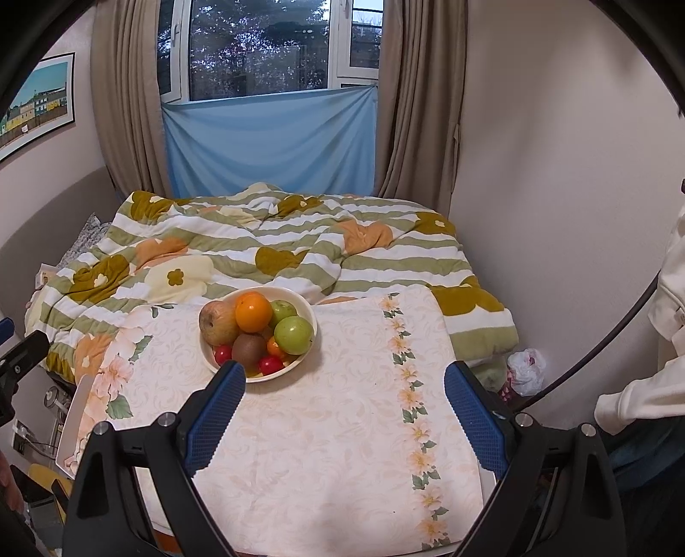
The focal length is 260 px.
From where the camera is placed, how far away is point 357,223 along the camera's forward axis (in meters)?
1.067

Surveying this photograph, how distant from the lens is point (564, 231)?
54.7 cm

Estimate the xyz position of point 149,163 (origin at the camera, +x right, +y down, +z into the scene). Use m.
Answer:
(-1.139, -0.760, 1.087)

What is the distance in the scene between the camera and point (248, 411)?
32.4cm

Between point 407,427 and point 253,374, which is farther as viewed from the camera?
point 253,374

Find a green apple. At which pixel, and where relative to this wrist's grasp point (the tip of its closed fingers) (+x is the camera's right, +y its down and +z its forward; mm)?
[293,335], offset (-67, 21, 217)

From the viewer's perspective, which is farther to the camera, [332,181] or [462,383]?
[332,181]

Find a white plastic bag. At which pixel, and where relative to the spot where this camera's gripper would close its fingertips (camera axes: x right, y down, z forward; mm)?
[525, 371], offset (568, 209, 520)

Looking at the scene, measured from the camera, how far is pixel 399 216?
1131 mm

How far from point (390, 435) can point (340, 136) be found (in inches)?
58.75

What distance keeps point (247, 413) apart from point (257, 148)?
58.19 inches

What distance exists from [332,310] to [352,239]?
515 mm

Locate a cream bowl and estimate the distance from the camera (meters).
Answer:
[300, 300], 0.448 meters

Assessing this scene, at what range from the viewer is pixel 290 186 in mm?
1503

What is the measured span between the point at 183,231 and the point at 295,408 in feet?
2.899

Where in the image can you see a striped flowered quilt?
[278, 244]

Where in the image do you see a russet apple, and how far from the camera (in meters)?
(218,322), 0.357 meters

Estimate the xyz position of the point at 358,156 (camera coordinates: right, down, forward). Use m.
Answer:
(0.088, -0.807, 1.415)

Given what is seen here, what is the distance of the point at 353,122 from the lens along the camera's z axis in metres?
1.274

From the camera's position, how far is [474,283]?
29.18 inches

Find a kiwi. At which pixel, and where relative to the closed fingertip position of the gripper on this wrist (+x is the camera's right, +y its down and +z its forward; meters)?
(248, 346), offset (-0.137, 0.041, 0.227)

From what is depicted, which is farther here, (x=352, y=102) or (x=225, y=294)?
(x=352, y=102)

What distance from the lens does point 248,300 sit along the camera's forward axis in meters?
0.365
